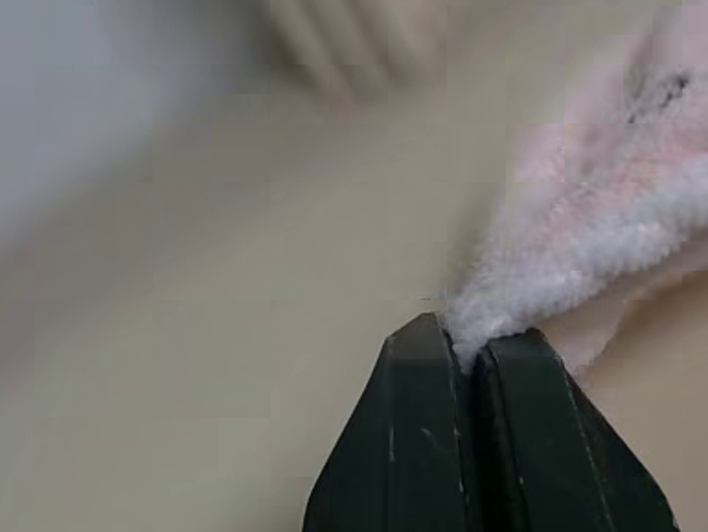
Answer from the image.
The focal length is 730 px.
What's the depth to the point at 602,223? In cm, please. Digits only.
8.8

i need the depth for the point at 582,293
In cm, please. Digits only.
8.5

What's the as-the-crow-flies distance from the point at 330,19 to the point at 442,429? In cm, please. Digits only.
38.5

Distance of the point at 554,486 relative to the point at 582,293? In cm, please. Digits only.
2.9

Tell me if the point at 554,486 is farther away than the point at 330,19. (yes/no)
No

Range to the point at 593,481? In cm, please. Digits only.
6.4

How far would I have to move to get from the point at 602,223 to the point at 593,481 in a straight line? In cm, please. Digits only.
3.5

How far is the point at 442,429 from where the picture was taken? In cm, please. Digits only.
6.9

